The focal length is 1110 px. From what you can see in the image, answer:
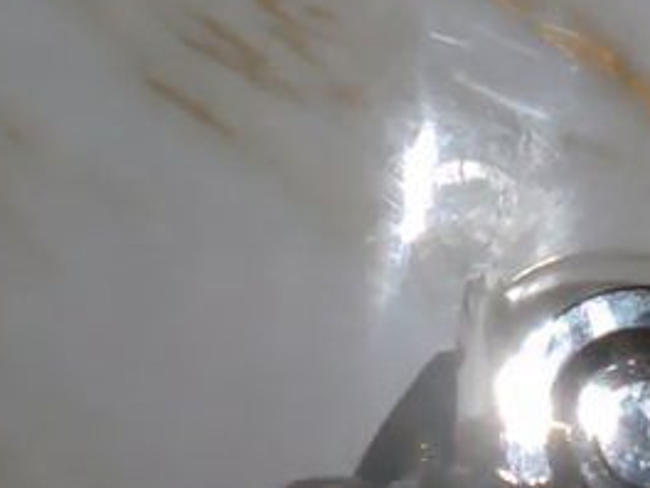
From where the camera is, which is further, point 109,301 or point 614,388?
point 109,301

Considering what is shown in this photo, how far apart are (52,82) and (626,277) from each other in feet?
0.527

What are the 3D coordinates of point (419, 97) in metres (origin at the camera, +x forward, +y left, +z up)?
(0.294, -0.025, 0.039)

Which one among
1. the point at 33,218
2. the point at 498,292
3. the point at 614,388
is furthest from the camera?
the point at 33,218

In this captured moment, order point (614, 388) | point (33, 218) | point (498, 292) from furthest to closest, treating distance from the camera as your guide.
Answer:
point (33, 218), point (498, 292), point (614, 388)

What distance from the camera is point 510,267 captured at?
0.938 ft

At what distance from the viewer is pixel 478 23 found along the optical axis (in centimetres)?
29.4

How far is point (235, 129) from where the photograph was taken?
30.0cm

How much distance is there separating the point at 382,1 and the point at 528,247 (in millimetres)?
77

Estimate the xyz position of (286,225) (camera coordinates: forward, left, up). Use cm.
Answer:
(29.5, 1.0, 0.5)

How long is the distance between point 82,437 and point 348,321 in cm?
7.3

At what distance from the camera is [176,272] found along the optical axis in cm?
29.7

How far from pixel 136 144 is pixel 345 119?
0.183 feet

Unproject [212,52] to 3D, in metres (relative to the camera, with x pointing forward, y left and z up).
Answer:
(0.303, 0.030, 0.051)

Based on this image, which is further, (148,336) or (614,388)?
(148,336)

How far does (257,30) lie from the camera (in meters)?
0.302

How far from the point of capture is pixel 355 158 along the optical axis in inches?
11.59

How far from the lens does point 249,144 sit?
299 mm

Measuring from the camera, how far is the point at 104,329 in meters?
0.297

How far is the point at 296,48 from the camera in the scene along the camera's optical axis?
0.300 meters

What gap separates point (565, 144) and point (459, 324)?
0.055 meters

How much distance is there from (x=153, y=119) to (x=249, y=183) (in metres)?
0.031
